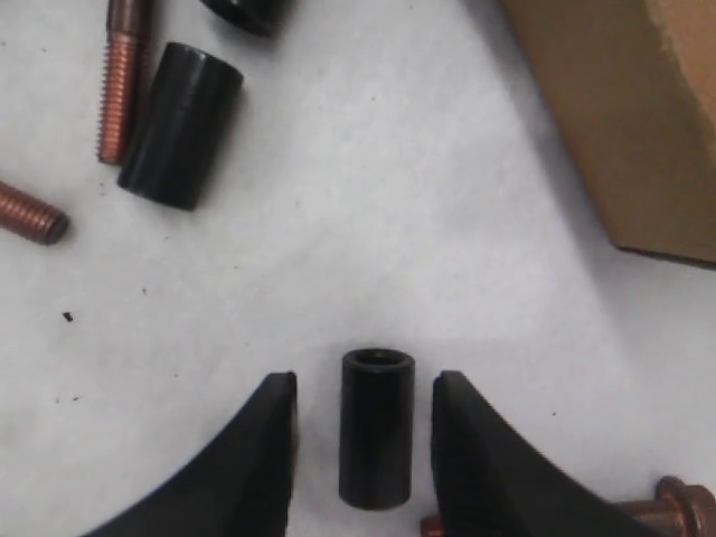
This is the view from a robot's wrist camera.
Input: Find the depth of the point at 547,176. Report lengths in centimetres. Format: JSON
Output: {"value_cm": 14.7}
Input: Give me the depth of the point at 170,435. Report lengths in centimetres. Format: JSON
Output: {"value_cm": 14.7}
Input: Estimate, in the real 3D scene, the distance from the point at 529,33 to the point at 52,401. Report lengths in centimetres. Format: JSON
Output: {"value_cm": 15.1}
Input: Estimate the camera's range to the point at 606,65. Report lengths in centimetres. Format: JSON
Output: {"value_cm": 11.3}
